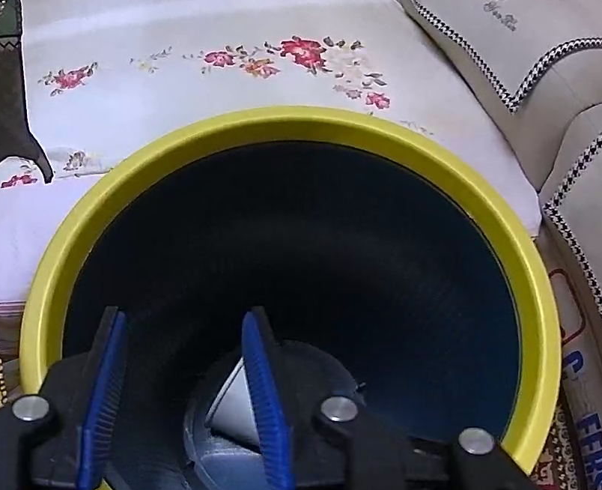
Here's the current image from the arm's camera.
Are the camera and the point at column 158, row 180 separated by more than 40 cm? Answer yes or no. no
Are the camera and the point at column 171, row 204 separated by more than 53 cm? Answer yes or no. no
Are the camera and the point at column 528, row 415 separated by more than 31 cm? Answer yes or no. no
